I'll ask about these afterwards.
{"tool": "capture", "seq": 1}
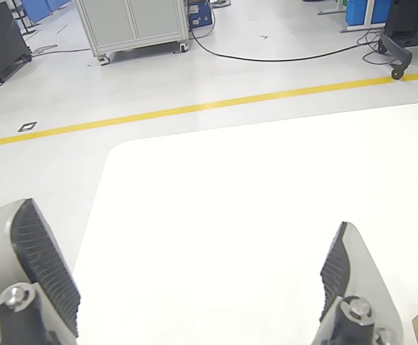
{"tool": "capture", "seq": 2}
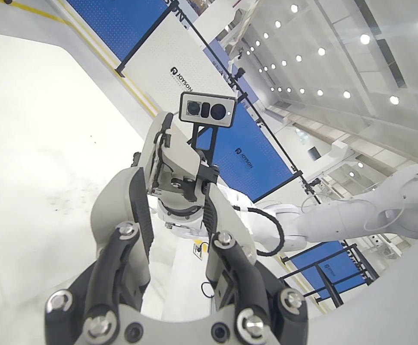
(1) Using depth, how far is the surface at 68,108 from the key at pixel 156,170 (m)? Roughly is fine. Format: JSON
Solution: {"answer_m": 0.4}
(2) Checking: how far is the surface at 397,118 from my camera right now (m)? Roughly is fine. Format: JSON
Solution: {"answer_m": 4.8}
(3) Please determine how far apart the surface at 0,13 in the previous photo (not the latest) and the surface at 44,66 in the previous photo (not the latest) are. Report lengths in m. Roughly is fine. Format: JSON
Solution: {"answer_m": 0.6}
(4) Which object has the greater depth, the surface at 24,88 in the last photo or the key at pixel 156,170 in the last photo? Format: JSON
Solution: {"answer": "surface at 24,88 in the last photo"}
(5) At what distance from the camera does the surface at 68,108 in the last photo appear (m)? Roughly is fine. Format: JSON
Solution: {"answer_m": 0.4}
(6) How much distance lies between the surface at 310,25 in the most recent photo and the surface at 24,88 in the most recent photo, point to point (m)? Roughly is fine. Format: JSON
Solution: {"answer_m": 6.1}
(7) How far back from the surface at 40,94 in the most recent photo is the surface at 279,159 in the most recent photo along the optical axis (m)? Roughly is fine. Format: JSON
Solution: {"answer_m": 2.8}
